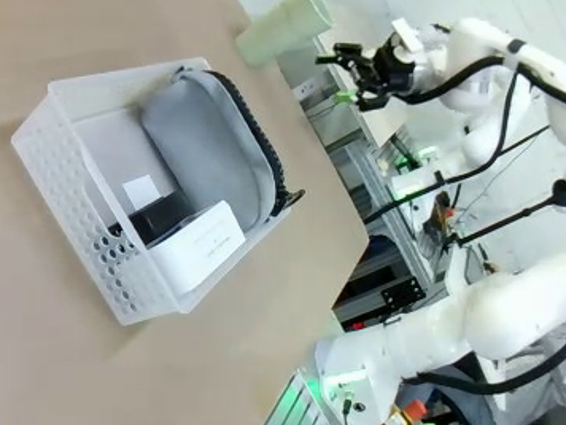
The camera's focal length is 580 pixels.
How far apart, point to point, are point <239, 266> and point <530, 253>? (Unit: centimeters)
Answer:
234.7 centimeters
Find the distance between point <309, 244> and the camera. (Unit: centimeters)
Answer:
87.3 centimeters
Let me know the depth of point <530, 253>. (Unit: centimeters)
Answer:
265.0 centimeters
